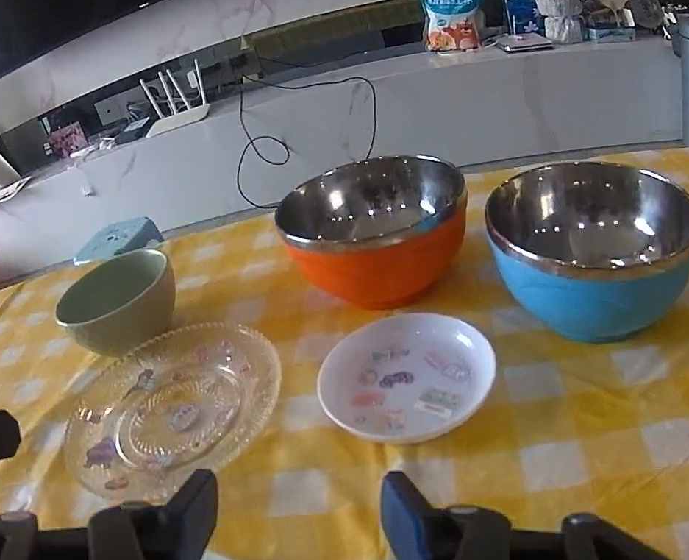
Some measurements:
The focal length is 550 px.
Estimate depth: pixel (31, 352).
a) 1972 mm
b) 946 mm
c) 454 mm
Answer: c
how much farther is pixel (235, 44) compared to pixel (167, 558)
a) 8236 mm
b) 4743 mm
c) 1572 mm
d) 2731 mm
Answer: c
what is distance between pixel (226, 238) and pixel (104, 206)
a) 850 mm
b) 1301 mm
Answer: b
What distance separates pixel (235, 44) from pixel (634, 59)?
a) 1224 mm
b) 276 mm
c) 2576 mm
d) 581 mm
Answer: a
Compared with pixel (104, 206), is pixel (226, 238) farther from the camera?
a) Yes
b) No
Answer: b
